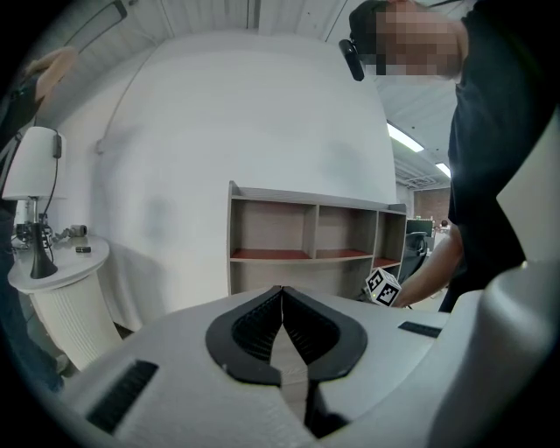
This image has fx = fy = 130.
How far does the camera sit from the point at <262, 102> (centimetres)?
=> Close to 54.9 cm.
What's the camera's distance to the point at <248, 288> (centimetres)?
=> The camera is 58.4 cm from the point at <248, 288>.
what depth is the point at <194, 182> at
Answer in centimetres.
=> 52.2 cm, roughly.
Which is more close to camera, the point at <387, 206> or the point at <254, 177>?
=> The closer one is the point at <254, 177>.
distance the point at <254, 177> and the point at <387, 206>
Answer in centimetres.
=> That's roughly 79.2 cm.
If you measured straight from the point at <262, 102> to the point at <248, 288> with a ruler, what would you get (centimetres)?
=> ~94.2 cm
